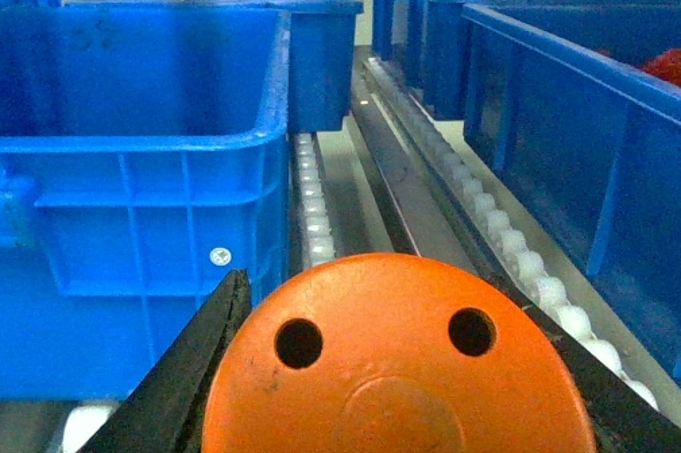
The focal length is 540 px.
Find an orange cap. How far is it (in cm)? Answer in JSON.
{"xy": [386, 368], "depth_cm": 6.3}
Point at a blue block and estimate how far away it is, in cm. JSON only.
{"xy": [329, 12], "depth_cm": 63.9}
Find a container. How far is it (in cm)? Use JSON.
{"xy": [77, 161], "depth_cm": 23.0}
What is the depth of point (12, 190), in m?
0.225
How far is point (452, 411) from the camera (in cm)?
6.2
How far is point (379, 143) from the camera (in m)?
0.639
